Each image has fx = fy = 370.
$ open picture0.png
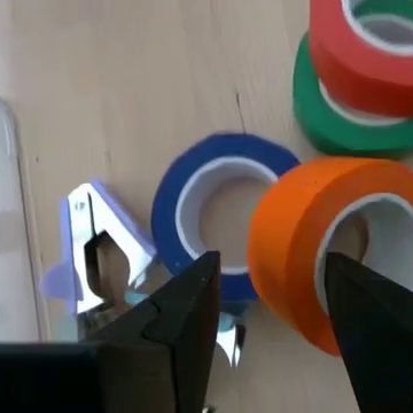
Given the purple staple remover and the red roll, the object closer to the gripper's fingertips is the red roll.
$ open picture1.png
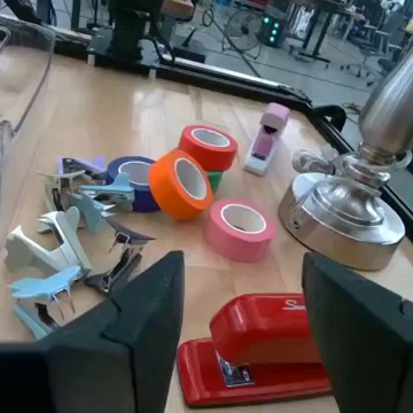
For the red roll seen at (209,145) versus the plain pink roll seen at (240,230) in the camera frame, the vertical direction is up.
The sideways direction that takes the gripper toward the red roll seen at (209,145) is left.
